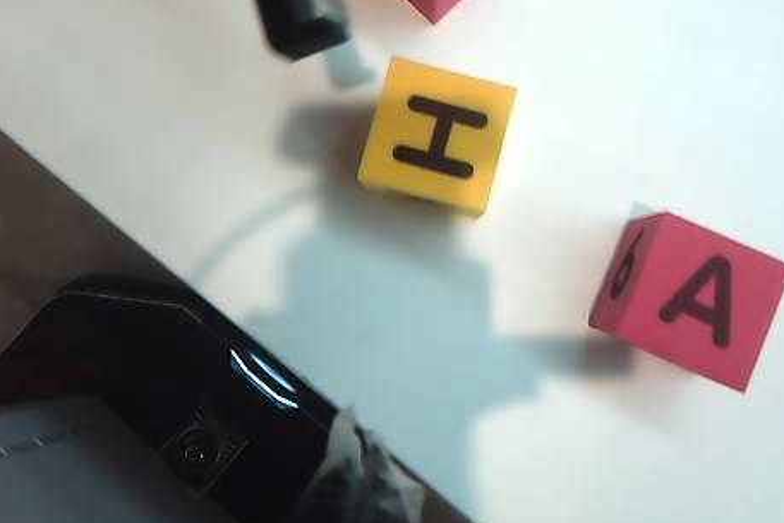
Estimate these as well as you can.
How far forward is the block at x=688, y=295, measured from the fingertips along where the gripper points? [inches] Leave out the unit.
6.2

Give the horizontal offset in the image from the fingertips to the block at x=688, y=295. [inches] Leave out the unit. Count right as positive.
+3.9

